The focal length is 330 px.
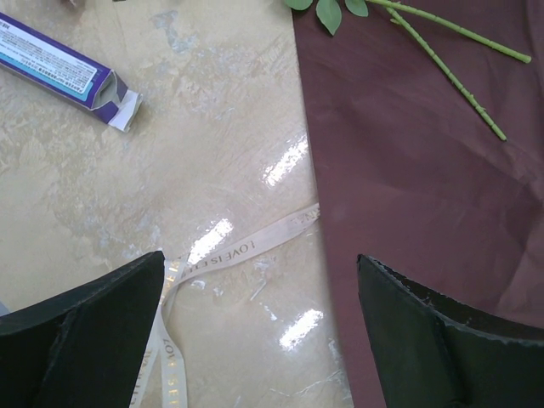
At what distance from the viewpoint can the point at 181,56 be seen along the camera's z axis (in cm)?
37.7

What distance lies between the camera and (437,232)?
36.0cm

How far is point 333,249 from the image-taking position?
1.154 ft

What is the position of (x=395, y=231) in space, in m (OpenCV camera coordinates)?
(0.128, 0.027, 0.359)

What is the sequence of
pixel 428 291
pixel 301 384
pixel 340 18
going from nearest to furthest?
pixel 428 291 → pixel 301 384 → pixel 340 18

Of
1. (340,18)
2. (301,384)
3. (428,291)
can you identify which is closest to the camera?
(428,291)

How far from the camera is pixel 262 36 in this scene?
37.8 centimetres

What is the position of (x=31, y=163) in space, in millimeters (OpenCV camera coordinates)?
(-276, -49, 368)

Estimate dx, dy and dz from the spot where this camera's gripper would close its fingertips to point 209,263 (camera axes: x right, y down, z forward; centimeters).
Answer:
(-6.6, 3.8, 21.2)

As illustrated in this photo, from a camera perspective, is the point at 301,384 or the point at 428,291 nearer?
the point at 428,291

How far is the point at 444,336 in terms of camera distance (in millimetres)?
73

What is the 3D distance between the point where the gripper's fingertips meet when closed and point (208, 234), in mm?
225

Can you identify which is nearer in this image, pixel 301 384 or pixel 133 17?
pixel 301 384

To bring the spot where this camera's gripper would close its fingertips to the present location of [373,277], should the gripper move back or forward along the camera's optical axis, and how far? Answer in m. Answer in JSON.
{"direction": "back", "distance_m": 0.025}

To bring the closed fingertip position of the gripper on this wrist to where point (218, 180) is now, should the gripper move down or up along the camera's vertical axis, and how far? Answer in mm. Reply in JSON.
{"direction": "up", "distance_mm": 53}

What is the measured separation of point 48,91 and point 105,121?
0.080 m

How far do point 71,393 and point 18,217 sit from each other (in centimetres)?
37.2

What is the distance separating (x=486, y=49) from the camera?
14.80 inches

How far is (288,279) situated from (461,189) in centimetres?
21.6

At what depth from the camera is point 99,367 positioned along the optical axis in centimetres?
9.2

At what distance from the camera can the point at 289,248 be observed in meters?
0.361

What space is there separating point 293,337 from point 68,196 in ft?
0.960

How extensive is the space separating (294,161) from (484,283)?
24.6cm

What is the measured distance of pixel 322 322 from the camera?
0.356 metres

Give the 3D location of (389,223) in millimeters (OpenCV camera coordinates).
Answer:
(122, 19, 359)

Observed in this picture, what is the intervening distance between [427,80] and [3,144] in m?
0.485
